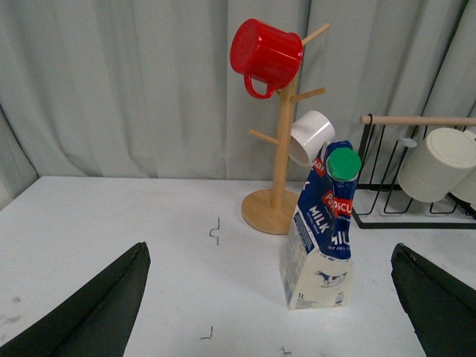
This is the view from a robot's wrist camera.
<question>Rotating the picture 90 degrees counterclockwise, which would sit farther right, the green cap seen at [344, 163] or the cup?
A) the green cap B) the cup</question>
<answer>A)</answer>
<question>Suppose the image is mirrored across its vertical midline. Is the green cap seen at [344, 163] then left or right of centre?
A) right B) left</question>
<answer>B)</answer>
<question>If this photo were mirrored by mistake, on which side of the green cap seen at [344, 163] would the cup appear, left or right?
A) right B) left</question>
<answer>A)</answer>
